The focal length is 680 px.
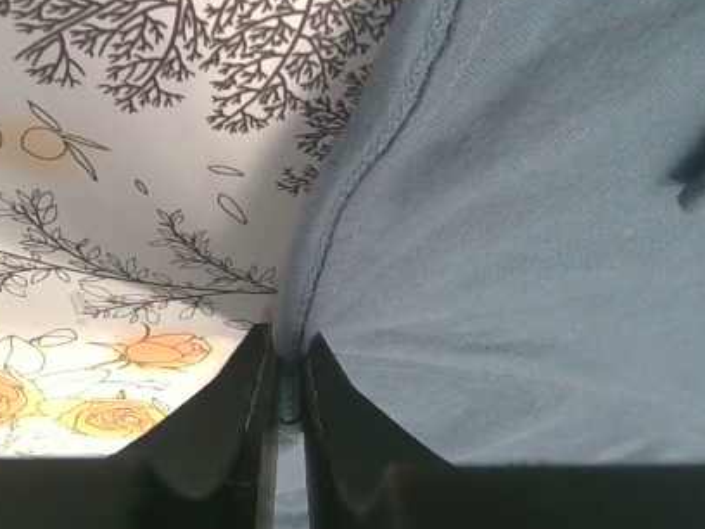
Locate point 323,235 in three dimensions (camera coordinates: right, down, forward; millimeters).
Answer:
(-5, -5, 121)

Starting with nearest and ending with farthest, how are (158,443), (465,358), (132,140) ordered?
(158,443), (132,140), (465,358)

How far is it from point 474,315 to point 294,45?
3.27 inches

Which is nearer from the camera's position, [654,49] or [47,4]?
[47,4]

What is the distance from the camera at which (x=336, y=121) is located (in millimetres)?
105

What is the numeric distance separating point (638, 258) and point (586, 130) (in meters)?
0.045

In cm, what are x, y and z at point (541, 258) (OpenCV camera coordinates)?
(3.8, -0.1, 14.1)

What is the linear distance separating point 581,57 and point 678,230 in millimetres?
55

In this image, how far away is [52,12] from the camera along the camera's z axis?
0.083 m

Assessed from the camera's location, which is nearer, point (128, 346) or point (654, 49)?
point (654, 49)

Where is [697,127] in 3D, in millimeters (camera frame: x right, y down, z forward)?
(57, -23, 117)

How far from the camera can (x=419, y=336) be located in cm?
15.9

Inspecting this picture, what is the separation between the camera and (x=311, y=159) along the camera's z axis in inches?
4.37

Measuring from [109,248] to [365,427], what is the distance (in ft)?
0.202

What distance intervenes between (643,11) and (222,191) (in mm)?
69

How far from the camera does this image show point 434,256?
135 millimetres

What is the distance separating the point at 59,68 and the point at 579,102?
7.8 cm

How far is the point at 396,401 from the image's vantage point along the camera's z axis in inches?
7.35

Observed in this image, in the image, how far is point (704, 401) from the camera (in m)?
0.221

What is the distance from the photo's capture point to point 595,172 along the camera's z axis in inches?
4.81

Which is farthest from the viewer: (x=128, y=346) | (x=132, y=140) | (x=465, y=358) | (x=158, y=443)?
(x=465, y=358)

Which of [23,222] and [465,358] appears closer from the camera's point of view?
[23,222]

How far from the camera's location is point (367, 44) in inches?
3.71
